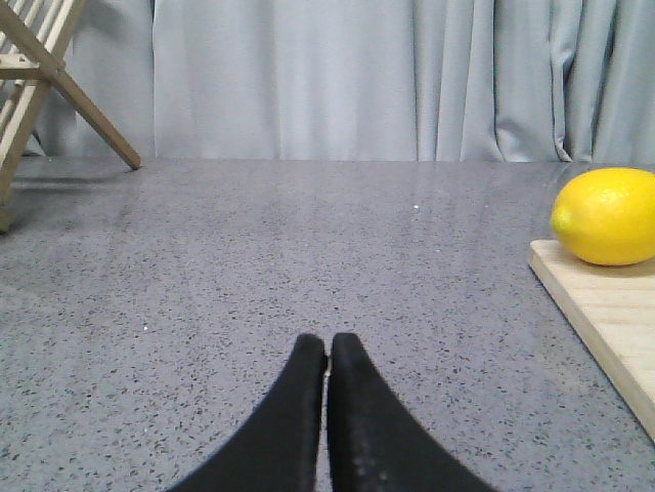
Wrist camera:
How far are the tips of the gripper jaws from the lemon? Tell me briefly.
10.4 in from the fingertips.

